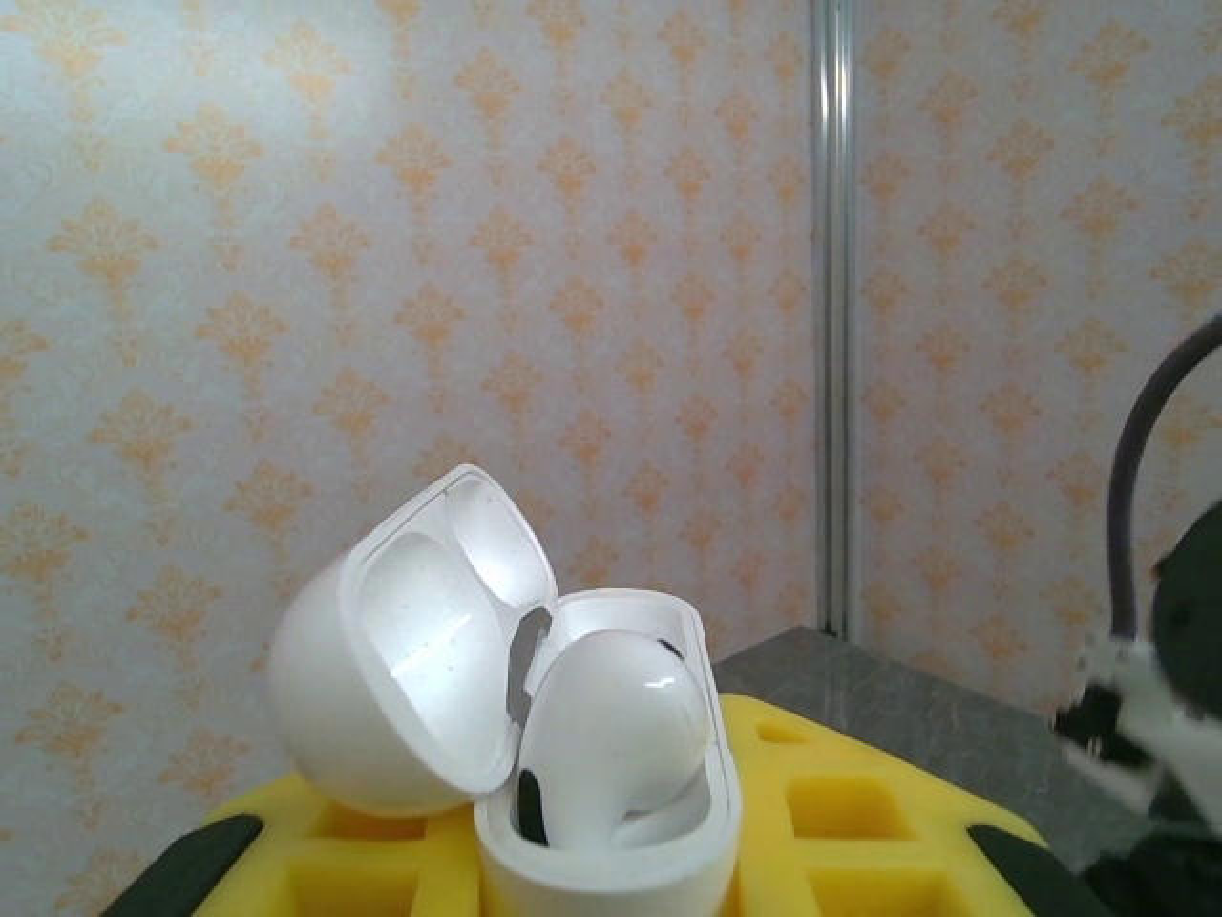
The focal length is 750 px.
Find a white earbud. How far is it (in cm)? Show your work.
Position in the image: (617, 734)
Edge pixels: (527, 717), (694, 773)
Apparent span = sqrt((694 - 527)**2 + (773 - 717)**2) = 176 px
True span ~ 1.6 cm
Distance from the camera = focal length * true span / apparent span = 750 * 1.6 / 176 = 6.8 cm
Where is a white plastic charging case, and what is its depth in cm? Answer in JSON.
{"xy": [388, 663], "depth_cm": 5.9}
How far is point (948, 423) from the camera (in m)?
0.799
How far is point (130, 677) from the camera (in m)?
0.516
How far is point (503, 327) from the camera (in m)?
0.649
